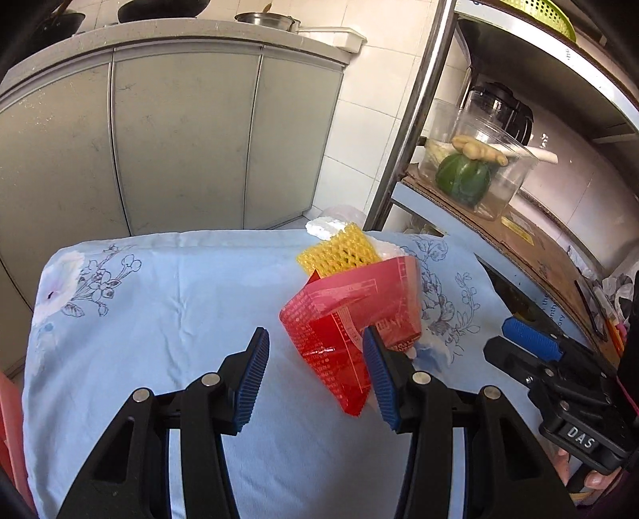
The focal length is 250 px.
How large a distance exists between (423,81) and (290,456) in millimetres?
486

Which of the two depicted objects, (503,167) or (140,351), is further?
(503,167)

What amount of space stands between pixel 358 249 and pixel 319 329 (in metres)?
0.082

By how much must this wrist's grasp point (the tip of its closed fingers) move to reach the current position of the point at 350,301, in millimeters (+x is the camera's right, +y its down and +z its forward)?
(20, -16, 20)

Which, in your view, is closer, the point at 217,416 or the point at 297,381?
the point at 217,416

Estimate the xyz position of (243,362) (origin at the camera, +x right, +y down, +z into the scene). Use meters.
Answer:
(-0.029, 0.036, 0.089)

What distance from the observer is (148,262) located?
6.82 inches

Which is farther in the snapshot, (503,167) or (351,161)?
(351,161)

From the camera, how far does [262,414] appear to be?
13.2 cm

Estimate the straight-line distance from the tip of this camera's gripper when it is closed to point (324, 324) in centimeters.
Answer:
1.7

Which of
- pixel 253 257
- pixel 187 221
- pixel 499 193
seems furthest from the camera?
pixel 187 221

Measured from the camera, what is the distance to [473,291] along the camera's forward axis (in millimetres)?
254

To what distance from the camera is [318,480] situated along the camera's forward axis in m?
0.108

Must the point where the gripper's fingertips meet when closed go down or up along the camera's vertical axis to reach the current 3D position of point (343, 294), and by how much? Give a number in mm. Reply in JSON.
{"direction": "up", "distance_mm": 21}

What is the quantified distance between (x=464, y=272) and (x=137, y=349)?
0.347 metres

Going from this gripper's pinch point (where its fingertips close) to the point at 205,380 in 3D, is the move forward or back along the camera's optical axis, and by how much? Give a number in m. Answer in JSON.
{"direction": "back", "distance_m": 0.057}

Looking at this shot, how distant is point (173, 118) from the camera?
16.76 inches

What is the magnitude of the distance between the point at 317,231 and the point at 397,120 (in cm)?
70.9

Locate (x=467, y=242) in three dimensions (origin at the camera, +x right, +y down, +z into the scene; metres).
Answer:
(0.250, -0.049, 0.358)

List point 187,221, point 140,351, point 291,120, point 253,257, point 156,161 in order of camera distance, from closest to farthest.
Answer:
point 140,351 → point 253,257 → point 156,161 → point 187,221 → point 291,120

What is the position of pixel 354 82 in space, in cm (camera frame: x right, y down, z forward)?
(13.1, -69.3, 70.4)

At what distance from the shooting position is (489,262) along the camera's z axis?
13.53 inches

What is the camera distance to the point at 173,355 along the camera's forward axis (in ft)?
0.464

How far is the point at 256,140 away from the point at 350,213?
0.478 metres

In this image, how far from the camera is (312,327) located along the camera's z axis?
148 mm

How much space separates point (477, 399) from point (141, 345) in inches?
7.68

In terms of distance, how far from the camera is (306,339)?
0.153 meters
